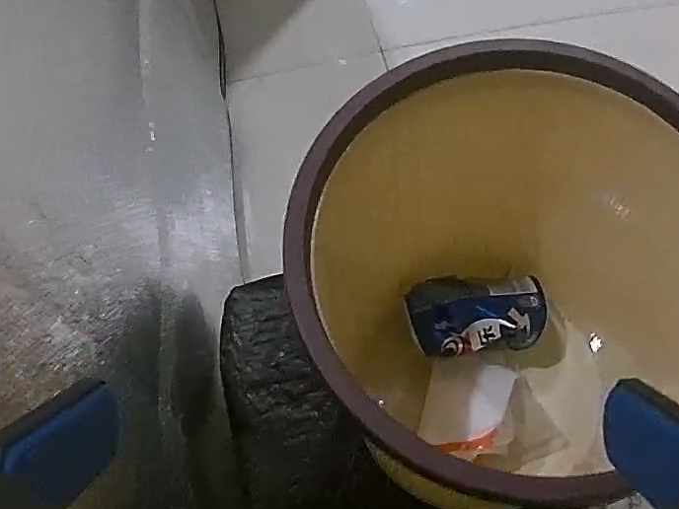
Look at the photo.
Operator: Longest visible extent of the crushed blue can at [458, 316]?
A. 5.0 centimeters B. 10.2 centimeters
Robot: B.
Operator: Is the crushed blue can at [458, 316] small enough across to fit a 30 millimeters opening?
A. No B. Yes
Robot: A.
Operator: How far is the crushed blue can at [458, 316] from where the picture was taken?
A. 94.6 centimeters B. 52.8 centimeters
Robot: B.
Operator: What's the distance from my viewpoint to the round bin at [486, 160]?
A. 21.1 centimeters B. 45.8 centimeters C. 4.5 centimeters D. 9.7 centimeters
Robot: B.
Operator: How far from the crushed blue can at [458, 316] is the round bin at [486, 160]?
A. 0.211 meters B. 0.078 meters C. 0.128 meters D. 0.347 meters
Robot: C.
